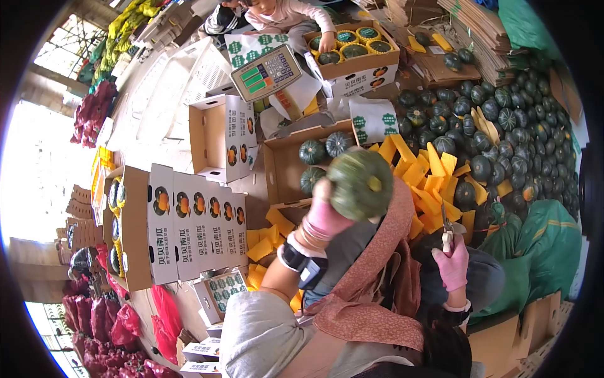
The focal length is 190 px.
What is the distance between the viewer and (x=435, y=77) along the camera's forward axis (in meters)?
0.584

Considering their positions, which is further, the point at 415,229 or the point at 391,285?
the point at 415,229

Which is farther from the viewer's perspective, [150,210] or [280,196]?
[280,196]

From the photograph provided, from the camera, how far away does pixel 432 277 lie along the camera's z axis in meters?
0.421

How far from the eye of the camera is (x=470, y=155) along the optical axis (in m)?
0.582

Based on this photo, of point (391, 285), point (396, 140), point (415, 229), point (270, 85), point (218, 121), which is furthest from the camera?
point (218, 121)

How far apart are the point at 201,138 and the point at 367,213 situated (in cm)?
86.5

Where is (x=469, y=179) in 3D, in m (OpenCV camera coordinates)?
(0.679, -0.040, 0.561)

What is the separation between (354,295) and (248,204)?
0.655 meters

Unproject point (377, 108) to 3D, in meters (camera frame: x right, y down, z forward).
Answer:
(0.318, -0.336, 0.720)

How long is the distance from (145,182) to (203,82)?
0.686m

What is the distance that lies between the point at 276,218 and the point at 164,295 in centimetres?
99.2

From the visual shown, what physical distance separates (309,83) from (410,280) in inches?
36.29

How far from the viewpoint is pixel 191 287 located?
36.07 inches

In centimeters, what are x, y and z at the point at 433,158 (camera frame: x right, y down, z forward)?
(48.3, -11.3, 58.3)

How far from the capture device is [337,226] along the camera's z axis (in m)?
0.314

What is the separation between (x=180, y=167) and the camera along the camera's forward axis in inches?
43.14

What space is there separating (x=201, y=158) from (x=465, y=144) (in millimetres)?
1240

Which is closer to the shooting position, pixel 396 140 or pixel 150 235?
pixel 150 235

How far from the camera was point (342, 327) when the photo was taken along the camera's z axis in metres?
0.208

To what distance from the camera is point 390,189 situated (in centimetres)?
25.3

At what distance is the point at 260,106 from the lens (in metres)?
0.880

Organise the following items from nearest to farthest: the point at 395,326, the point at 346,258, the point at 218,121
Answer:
the point at 395,326 < the point at 346,258 < the point at 218,121
